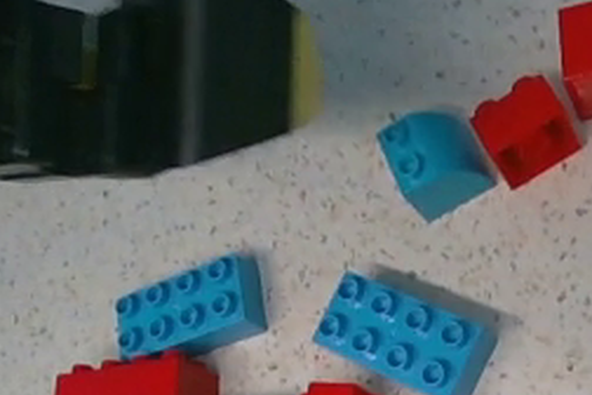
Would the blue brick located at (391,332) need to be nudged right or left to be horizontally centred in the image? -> Left.
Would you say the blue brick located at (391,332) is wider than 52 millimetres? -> Nope.
